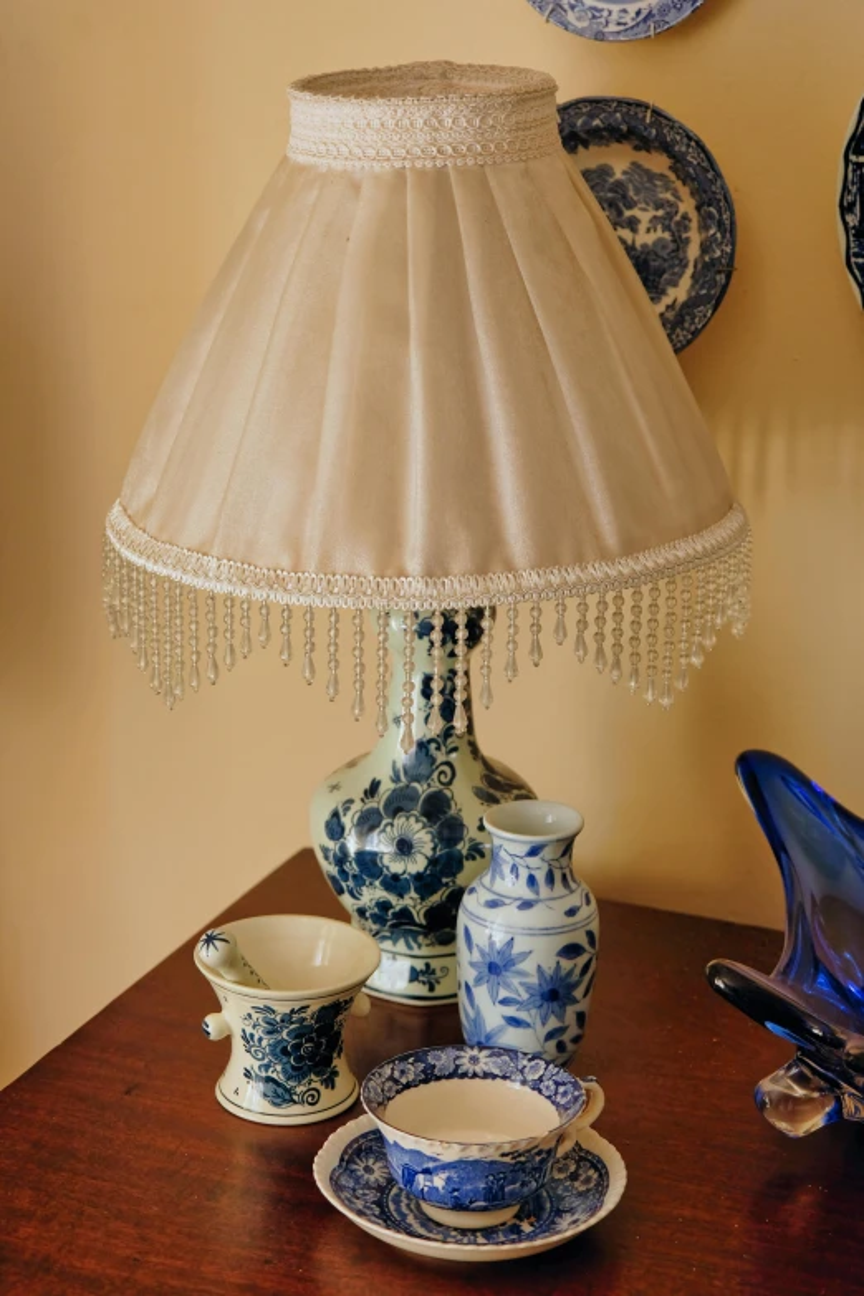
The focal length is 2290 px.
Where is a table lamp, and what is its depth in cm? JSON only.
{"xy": [422, 467], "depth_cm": 106.2}
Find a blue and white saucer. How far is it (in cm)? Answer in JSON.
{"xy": [422, 1235], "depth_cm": 106.0}
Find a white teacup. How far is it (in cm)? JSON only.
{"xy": [475, 1128], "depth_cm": 111.8}
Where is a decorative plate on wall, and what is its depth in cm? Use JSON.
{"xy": [657, 204], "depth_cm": 134.4}
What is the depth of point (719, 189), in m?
1.32
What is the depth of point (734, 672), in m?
1.42
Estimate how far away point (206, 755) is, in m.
1.58
